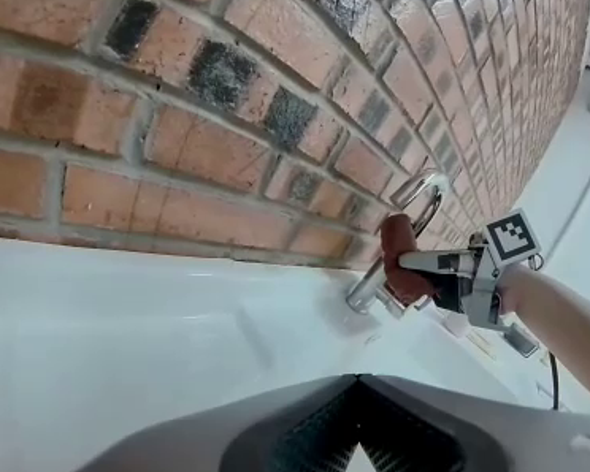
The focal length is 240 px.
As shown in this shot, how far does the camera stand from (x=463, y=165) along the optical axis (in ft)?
1.562

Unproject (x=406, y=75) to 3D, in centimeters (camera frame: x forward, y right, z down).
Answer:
(25.9, 13.1, -21.2)

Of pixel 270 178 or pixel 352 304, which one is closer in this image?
pixel 270 178

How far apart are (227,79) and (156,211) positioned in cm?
12.6

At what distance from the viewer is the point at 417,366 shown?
36.9 centimetres

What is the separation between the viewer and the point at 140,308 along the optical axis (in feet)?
0.674

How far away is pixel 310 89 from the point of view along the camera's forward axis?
0.222 m

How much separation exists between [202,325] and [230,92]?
0.215 meters

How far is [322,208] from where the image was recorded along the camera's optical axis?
321mm

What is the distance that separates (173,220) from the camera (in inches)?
8.94

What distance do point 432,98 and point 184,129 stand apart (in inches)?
13.18

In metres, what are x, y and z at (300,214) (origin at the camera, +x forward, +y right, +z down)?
(0.308, 0.007, -0.027)

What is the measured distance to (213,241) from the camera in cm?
26.2

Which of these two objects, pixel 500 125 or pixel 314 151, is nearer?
pixel 314 151

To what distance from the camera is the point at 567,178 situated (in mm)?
923

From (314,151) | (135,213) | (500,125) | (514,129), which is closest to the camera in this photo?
(135,213)

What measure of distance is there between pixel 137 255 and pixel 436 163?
0.492 meters

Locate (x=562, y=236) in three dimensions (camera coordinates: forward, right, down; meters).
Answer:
(0.930, 1.645, -0.053)

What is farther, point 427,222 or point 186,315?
point 427,222

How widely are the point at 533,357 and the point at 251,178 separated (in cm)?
168.7

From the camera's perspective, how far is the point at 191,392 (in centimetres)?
18.1

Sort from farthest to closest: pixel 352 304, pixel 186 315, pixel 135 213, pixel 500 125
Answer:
pixel 500 125
pixel 352 304
pixel 186 315
pixel 135 213

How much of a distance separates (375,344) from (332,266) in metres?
0.155
